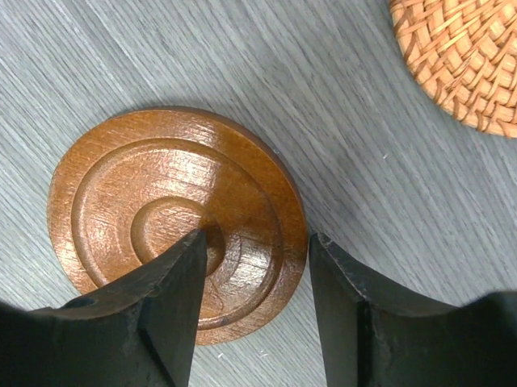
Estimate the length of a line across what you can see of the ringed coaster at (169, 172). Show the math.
True size: about 10.6 cm
Edge pixels: (60, 163), (302, 271)
Size in pixels = sqrt((302 - 60)^2 + (271 - 163)^2) = 265 px
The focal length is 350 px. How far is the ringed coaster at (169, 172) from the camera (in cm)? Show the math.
Distance = focal length * true size / size in pixels = 350 * 10.6 / 265 = 14.0 cm
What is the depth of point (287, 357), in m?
0.176
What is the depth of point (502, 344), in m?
0.036
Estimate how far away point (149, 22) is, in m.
0.124
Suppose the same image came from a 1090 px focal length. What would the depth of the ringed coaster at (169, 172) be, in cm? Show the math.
Distance = focal length * true size / size in pixels = 1090 * 10.6 / 265 = 43.6 cm
